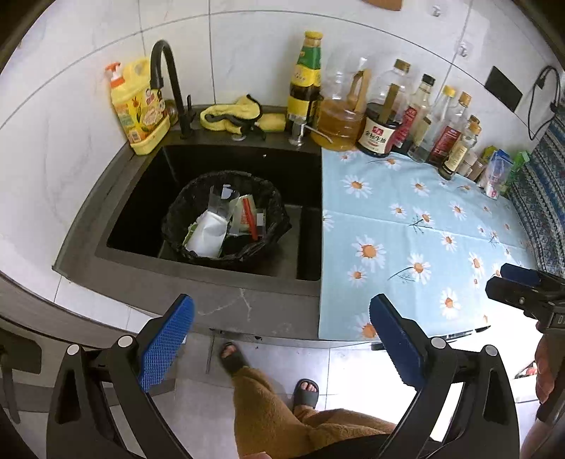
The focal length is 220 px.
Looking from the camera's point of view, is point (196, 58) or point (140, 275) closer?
point (140, 275)

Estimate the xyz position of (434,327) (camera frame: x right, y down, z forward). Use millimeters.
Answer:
(259, 156, 283)

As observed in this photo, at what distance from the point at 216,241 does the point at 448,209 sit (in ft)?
1.835

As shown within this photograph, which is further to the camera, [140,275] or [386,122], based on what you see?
[386,122]

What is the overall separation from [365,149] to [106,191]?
24.74 inches

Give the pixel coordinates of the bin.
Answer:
[226,217]

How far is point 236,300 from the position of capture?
11.59 inches

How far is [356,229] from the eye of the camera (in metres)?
0.370

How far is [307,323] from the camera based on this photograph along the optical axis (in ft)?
0.936

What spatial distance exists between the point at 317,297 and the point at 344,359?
0.948m

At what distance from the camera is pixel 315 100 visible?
0.423m

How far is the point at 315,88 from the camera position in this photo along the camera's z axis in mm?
397

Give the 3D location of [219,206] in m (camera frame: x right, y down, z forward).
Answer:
(-0.154, -0.072, 0.502)

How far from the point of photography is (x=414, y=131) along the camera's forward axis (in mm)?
447

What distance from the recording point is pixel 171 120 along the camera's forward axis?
50.0cm

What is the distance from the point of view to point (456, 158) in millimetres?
426

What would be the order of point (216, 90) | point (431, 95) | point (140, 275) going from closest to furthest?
point (140, 275)
point (431, 95)
point (216, 90)

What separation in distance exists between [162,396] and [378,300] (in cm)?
113.9
